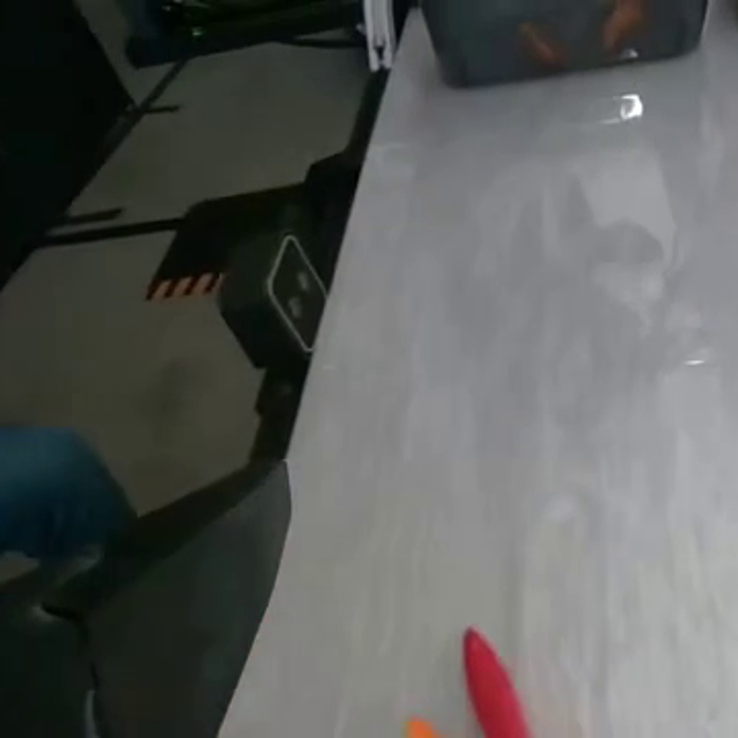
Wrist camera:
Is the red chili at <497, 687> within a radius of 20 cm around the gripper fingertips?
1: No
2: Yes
2
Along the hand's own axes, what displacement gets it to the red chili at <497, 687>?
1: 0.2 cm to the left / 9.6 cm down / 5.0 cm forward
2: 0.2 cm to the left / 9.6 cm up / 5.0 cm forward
1
